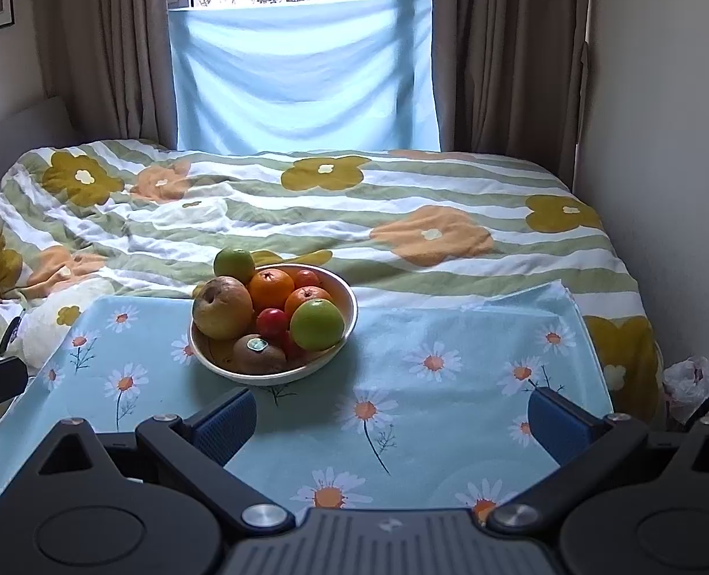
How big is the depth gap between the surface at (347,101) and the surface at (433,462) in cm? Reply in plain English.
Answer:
The surface at (347,101) is 127.2 centimetres farther back.
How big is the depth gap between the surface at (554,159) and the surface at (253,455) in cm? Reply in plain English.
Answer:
The surface at (554,159) is 110.3 centimetres farther back.
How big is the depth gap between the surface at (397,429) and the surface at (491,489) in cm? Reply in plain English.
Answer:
The surface at (397,429) is 6.2 centimetres farther back.
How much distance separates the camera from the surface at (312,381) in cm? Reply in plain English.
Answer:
45.2 centimetres, roughly.
